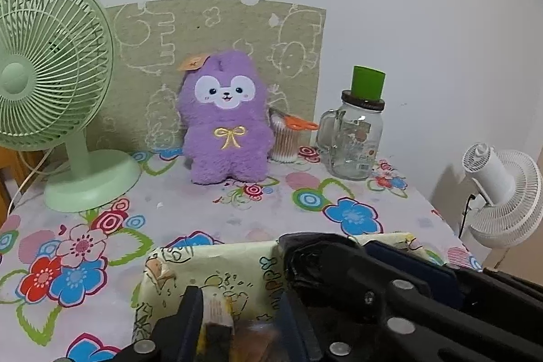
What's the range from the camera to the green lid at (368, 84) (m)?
0.349 m
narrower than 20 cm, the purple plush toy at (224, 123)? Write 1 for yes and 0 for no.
1
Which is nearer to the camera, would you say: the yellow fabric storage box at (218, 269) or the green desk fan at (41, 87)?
The yellow fabric storage box
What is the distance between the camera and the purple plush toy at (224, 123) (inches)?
14.8 in
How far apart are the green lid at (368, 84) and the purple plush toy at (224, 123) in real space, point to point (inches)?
8.9 in
